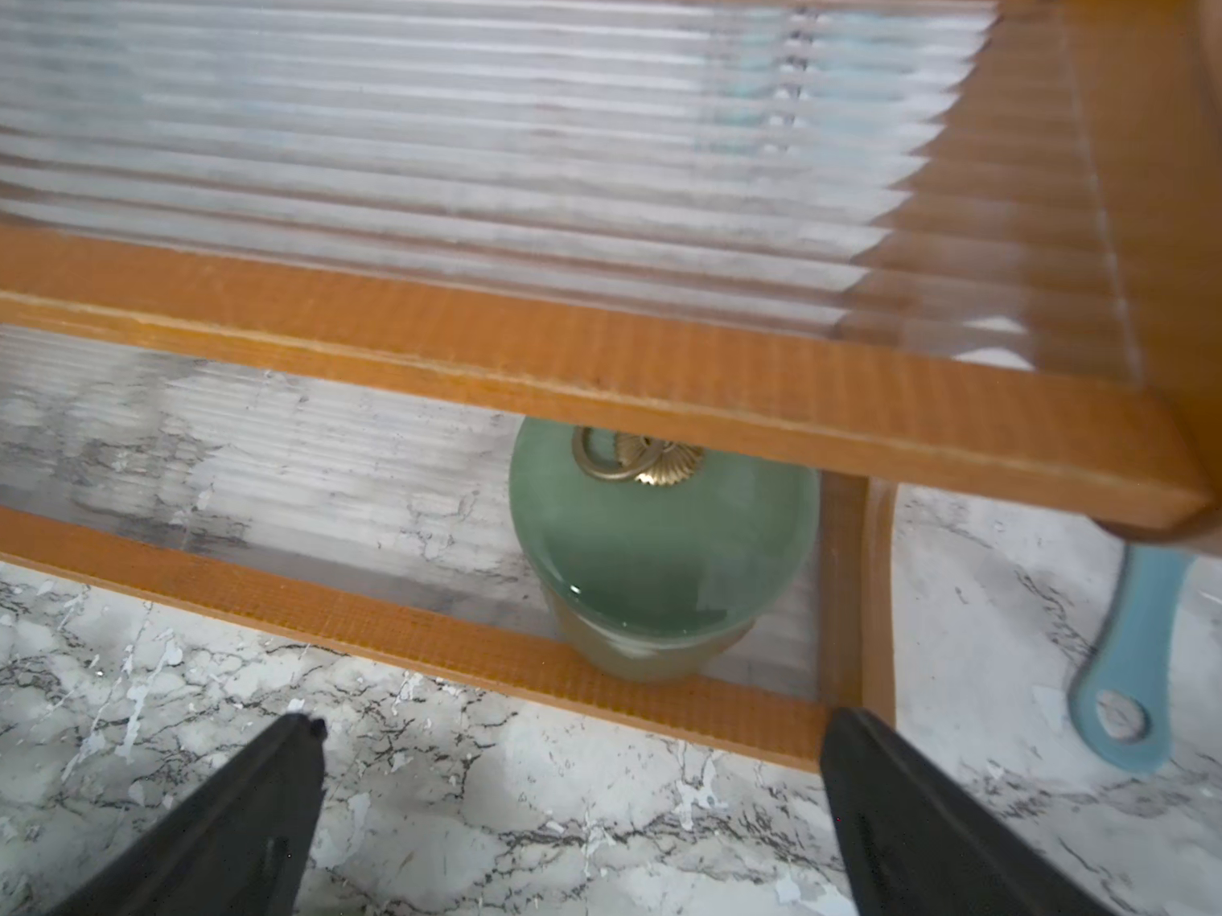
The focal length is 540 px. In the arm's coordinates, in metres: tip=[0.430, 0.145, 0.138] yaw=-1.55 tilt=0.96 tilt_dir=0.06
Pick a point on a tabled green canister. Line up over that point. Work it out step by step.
Tabled green canister: pixel (665, 535)
Going straight down, the gripper lands at: (591, 752)
Gap right in the image ≈ 0.019 m
Gap up in the image ≈ 0.042 m
Image right, in the arm's axes = (cos(yaw), sin(yaw)) = (cos(-1.55), sin(-1.55)) = (0.021, -1.000)
Image up, in the arm's axes = (-sin(yaw), cos(yaw)) = (1.000, 0.021)
Move = gap right × image right + gap up × image up = 0.019 × (0.021, -1.000) + 0.042 × (1.000, 0.021) = (0.042, -0.018) m
New position = tip + move = (0.430, 0.145) + (0.042, -0.018) = (0.472, 0.127) m
Distance to move = √(0.042² + (-0.018)²) = 0.046 m
Already lined up (within 0.02 m)? 0.046 ≥ 0.02, so no
